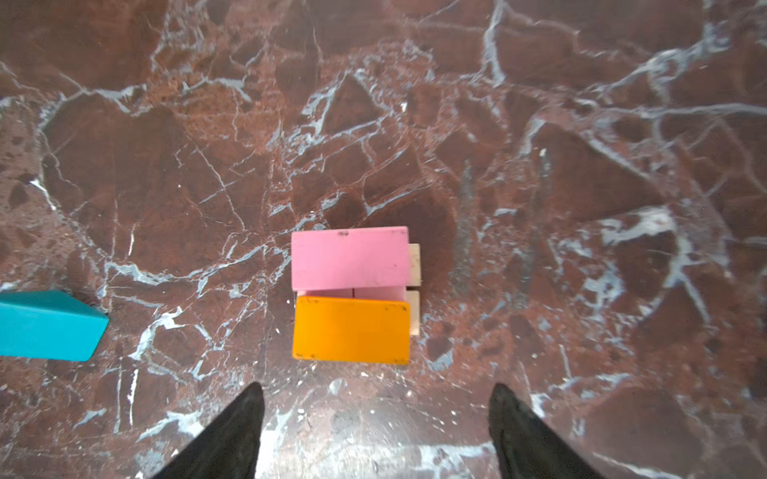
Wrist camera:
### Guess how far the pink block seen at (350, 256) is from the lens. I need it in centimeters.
Close to 13.8 cm.

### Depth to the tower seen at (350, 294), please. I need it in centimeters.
The camera is 15.1 cm from the tower seen at (350, 294).

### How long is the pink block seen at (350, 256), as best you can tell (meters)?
It comes to about 0.060 m.

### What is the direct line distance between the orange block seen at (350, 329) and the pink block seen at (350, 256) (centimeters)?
approx 3.4 cm

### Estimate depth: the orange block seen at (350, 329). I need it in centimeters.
Estimated at 13.5 cm.

